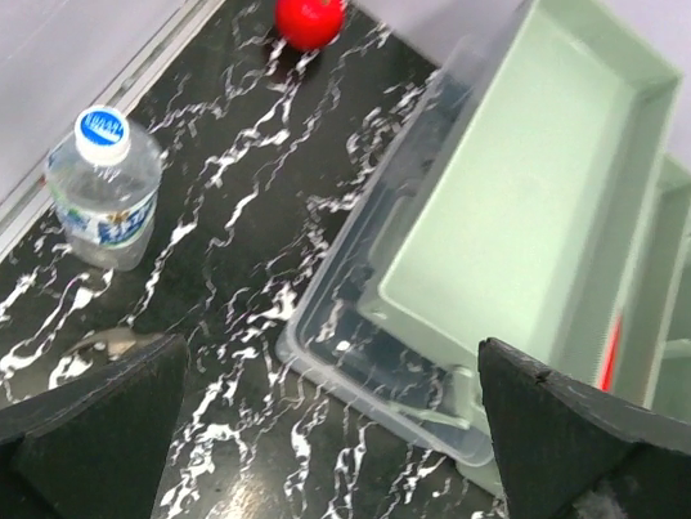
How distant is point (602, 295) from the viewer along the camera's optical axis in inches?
15.19

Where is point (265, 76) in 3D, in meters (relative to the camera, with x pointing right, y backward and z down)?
(-0.093, -0.591, -0.212)

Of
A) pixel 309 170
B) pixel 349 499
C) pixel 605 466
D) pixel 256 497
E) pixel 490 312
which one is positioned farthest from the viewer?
pixel 309 170

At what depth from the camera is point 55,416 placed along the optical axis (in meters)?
0.08

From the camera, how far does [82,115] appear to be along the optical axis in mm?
298

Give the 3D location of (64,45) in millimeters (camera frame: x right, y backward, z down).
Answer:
(-236, -421, -179)

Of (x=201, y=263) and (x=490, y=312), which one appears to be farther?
(x=201, y=263)

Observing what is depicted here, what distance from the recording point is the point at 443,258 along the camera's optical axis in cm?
37.1

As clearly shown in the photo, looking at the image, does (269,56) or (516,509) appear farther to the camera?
(269,56)

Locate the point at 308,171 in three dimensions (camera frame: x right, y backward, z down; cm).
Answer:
(-4.3, -57.4, -9.9)

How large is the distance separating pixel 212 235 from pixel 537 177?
1.021ft

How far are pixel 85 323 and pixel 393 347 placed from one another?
30.7cm

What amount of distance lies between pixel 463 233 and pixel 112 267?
1.006 ft

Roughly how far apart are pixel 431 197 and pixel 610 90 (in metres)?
0.30

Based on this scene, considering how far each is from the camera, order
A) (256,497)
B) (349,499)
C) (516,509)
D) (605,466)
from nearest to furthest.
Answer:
(605,466) < (516,509) < (256,497) < (349,499)

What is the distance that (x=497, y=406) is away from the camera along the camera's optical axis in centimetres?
13.1

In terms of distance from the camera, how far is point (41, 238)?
44.7cm

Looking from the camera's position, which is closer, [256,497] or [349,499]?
[256,497]

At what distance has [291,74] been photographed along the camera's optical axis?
1.986 feet

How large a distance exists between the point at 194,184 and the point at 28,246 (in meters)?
0.16

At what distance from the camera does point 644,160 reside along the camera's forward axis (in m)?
0.45

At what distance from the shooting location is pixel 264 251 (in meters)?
0.53

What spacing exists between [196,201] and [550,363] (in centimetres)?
36.3
